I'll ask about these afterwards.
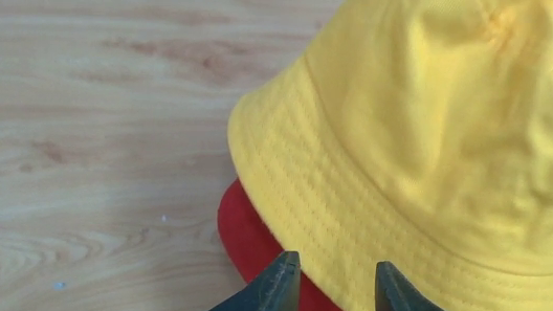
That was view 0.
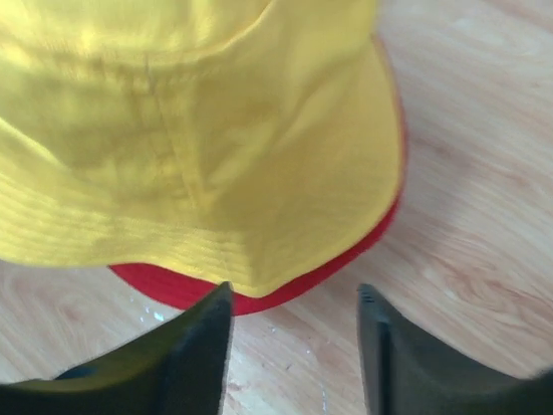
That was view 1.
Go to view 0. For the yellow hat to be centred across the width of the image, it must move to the left.
